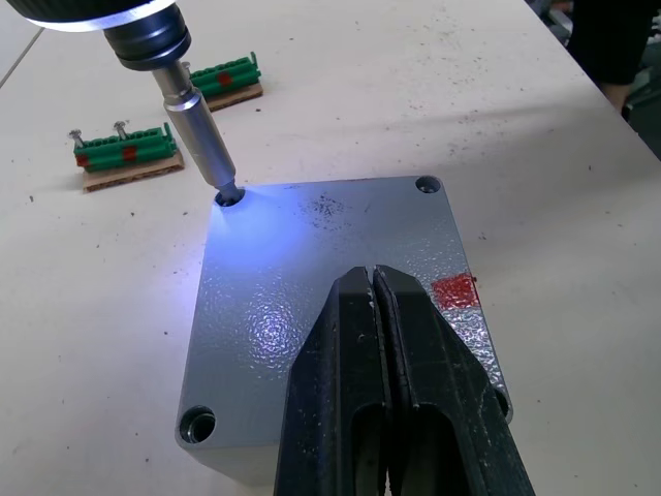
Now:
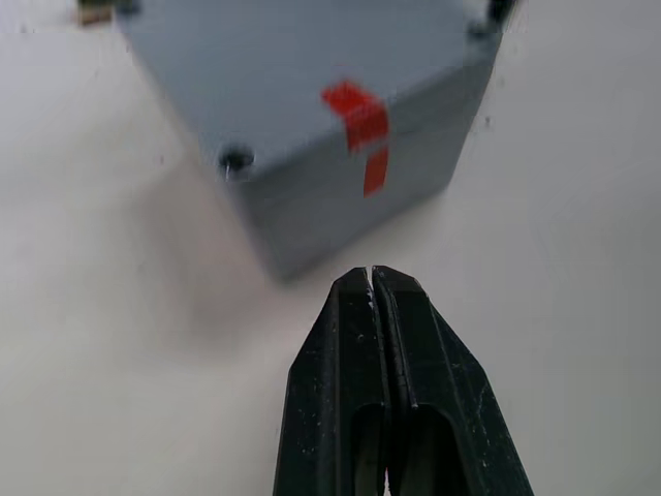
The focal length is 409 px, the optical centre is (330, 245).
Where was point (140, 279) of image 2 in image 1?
[147, 464]
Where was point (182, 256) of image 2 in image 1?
hidden
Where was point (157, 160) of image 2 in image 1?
[161, 326]
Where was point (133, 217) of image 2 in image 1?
[138, 391]
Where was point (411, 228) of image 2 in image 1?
hidden
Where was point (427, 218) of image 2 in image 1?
hidden
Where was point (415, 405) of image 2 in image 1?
on the gripper
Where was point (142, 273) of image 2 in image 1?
[148, 456]
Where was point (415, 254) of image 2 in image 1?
hidden
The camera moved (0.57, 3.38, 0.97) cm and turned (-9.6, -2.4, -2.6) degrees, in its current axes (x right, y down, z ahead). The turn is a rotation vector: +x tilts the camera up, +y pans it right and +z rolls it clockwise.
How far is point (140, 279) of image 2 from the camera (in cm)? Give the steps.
In image 1: (147, 464)
Lens distortion: small
Without the rotation = (147, 464) rotated by (9.6, 2.4, 2.6) degrees = (171, 372)
Disparity in y = 372 − 279 = 93 px
Pixels from centre = 372 − 245 = 127 px
Depth = (focal length × move down − pixels from centre × move ahead) / disparity = (409 × 3.38 − 127 × 0.97) / 93 = (1382.42 − 123.19) / 93 = 1259.23 / 93 = 13.5 cm
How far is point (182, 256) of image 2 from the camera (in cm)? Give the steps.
In image 1: hidden, so can't triangulate
Estimated depth ≈ 13.4 cm
